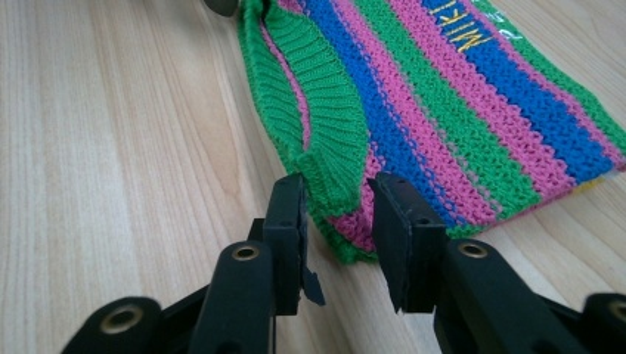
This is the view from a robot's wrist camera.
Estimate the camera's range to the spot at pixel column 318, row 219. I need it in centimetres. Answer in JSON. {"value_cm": 10.1}
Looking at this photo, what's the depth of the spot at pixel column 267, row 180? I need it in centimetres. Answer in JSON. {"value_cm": 12.9}
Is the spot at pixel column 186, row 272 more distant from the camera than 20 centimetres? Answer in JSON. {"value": false}
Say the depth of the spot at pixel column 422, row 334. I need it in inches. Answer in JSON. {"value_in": 4.2}
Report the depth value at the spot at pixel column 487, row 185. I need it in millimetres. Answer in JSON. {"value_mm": 97}
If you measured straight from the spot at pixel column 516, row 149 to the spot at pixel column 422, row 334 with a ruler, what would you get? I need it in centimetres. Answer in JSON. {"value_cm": 6.7}
